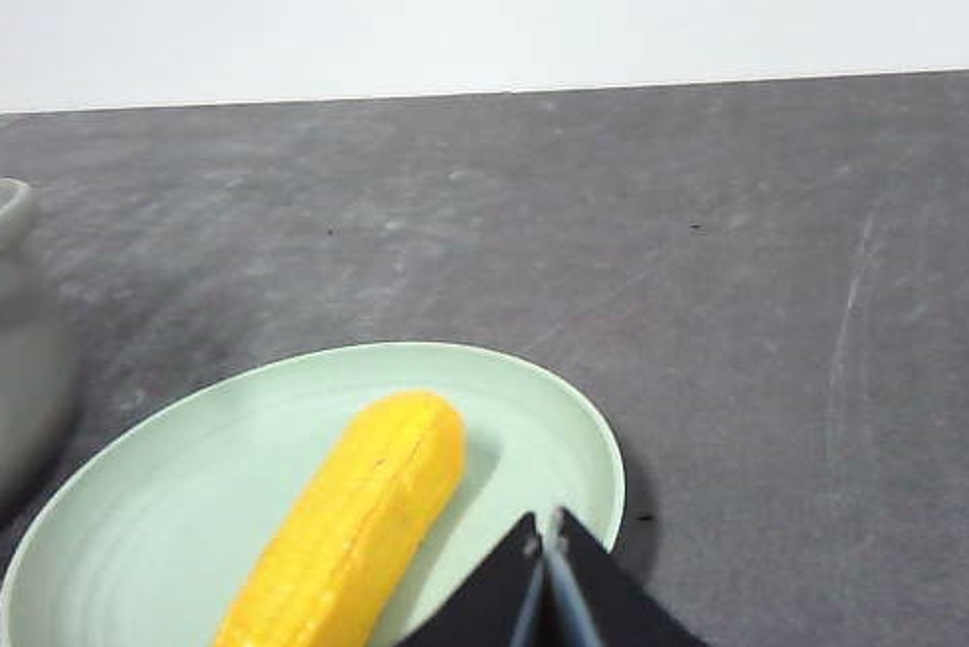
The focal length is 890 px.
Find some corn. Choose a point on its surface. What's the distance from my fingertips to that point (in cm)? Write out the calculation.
Where the fingertips would meet: pixel (547, 533), depth ≈ 13.4 cm
Corn: pixel (345, 545), depth ≈ 26.2 cm
Ahead = object depth - fingertip depth = 26.2 - 13.4 = 12.8 cm
Right of the fingertips ≈ -5.9 cm
Down from the fingertips ≈ 2.8 cm
Total distance = √(ahead² + right² + down²) = √(12.8² + (-5.9)² + 2.8²) = 14.4 cm
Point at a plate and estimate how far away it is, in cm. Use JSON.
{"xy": [139, 545], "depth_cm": 31.5}
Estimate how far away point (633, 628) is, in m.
0.094
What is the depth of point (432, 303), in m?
0.465
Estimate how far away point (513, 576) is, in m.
0.106
